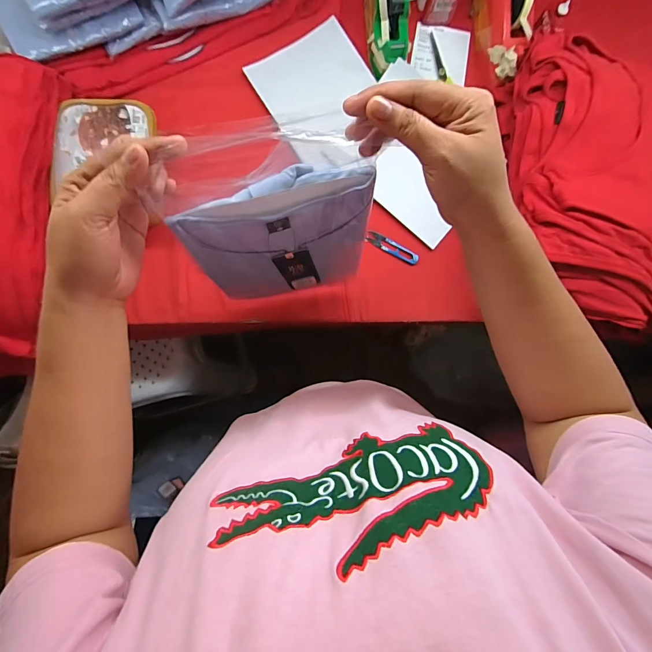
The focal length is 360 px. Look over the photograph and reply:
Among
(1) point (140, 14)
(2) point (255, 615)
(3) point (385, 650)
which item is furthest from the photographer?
(1) point (140, 14)

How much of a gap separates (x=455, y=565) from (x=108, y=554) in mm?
270

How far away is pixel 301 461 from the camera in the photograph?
0.304m

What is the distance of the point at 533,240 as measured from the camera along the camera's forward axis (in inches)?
11.74

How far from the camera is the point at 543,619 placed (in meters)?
0.183

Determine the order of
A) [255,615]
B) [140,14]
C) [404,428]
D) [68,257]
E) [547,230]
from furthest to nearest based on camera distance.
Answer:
[140,14], [547,230], [404,428], [68,257], [255,615]

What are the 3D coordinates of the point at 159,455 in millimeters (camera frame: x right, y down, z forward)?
(-541, 421, 1183)

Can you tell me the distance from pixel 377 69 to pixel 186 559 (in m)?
0.789

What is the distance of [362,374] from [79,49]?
1.305m

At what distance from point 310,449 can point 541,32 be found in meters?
0.748

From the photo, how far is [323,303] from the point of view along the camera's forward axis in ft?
2.142

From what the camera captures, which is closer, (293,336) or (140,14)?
(140,14)

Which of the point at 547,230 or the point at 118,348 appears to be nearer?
the point at 118,348

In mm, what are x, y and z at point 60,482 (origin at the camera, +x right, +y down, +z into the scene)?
(-216, 127, 297)

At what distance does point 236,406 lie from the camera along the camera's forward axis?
1.406 m

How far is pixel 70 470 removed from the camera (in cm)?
29.9

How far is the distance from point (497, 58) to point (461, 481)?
2.403 ft

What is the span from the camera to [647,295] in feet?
1.878

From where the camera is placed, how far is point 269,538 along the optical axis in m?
0.236

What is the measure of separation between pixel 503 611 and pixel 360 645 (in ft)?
0.244

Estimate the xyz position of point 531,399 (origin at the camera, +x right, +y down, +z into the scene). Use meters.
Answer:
(0.208, 0.074, 0.369)

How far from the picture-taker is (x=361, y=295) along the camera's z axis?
668 millimetres

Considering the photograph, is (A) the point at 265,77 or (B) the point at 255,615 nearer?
(B) the point at 255,615
